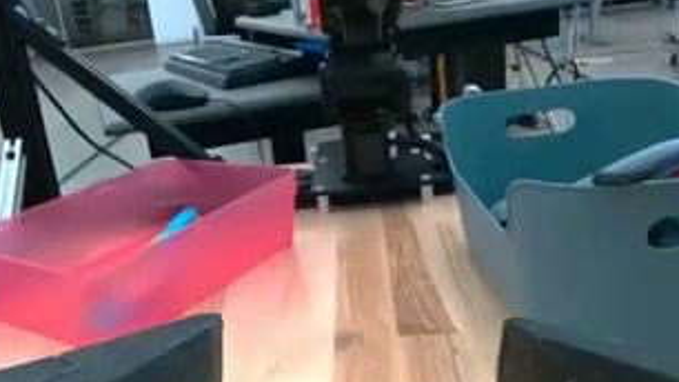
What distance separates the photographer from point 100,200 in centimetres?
72.6

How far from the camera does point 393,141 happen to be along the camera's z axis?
0.786m

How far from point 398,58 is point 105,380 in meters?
0.687

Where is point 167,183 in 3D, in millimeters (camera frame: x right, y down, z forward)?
(-185, -8, 763)

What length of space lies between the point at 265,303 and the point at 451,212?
239mm

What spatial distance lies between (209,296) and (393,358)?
0.188 metres

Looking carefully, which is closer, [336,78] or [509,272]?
[509,272]

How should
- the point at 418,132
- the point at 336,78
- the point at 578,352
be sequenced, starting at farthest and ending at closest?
1. the point at 418,132
2. the point at 336,78
3. the point at 578,352

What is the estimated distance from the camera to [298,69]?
1196mm

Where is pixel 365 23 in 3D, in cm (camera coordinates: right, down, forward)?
(2.3, -15.6, 68.5)

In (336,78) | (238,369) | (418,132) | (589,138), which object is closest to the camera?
(238,369)

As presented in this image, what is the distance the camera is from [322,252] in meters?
0.646

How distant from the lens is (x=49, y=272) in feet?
1.644

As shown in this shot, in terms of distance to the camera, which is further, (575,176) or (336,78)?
(336,78)

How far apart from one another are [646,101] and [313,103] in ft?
1.803

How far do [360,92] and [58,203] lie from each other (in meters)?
0.319

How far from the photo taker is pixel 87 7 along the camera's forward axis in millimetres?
4288

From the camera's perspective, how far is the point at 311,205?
77.1 centimetres

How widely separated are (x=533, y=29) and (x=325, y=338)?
0.844m

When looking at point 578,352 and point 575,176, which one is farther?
point 575,176

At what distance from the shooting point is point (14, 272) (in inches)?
20.82

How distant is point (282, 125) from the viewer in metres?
1.069

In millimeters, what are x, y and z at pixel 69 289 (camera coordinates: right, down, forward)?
(-191, 70, 495)
